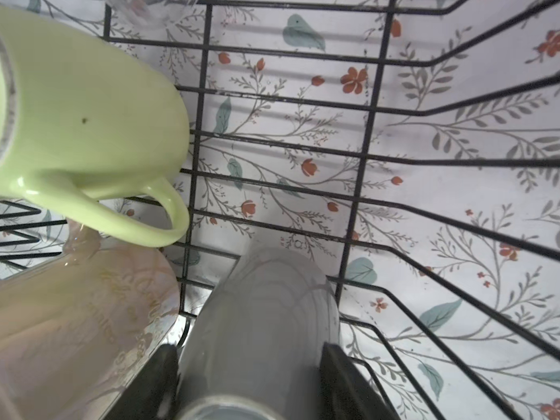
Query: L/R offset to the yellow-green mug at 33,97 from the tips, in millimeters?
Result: Left: 70 millimeters
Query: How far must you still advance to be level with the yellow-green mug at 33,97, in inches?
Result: 1.3 inches
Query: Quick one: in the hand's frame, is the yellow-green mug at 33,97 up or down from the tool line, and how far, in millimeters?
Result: Up: 78 millimeters
